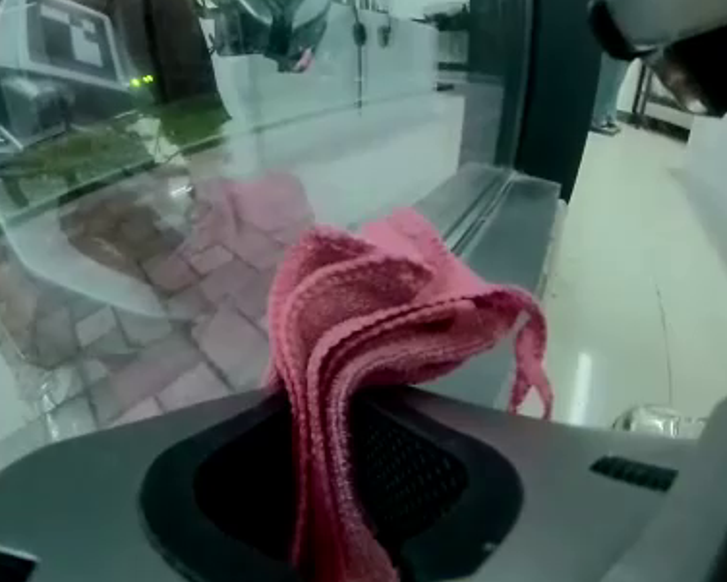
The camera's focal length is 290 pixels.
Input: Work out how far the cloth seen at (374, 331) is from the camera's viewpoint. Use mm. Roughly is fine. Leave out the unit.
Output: 101
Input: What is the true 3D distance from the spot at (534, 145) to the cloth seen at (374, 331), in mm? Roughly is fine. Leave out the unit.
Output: 415
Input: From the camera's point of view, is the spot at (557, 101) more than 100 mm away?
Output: Yes.
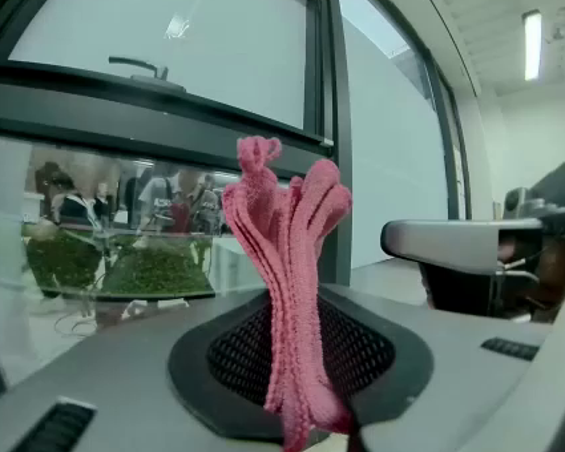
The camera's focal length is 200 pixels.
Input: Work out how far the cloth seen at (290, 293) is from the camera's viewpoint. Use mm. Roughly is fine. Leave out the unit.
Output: 94
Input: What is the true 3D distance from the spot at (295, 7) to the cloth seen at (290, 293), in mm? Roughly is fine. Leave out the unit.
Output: 915
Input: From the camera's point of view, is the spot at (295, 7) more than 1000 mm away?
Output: No.
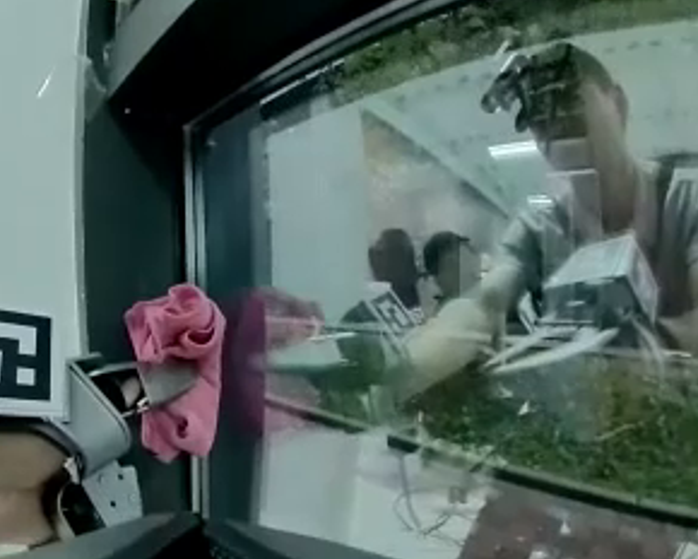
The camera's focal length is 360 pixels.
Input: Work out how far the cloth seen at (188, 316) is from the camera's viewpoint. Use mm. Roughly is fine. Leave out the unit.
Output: 255
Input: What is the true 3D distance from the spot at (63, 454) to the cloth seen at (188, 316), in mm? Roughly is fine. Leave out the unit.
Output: 144
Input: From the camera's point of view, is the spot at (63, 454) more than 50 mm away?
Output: Yes.
